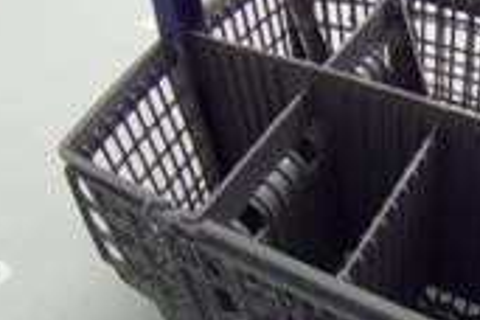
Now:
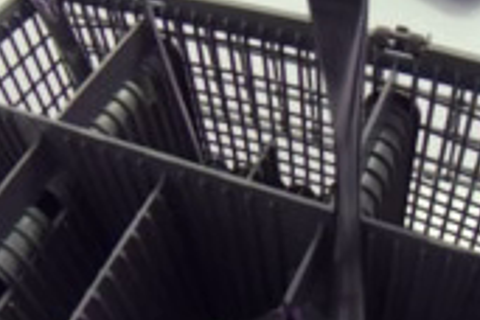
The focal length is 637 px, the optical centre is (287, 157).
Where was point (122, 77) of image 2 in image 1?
[369, 43]
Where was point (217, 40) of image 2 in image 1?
[458, 21]
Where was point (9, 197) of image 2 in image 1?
[278, 136]
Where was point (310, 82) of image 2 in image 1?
out of view
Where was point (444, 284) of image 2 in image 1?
out of view
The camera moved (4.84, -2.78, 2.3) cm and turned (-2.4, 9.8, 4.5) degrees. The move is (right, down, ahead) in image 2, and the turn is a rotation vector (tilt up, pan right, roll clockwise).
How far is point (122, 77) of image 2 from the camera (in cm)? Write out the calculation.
Match in image 1: (369, 43)
Lens distortion: too large to triangulate
Depth ≈ 23.5 cm
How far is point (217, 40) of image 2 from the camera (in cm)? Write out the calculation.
Match in image 1: (458, 21)
Lens distortion: too large to triangulate
Depth ≈ 23.5 cm
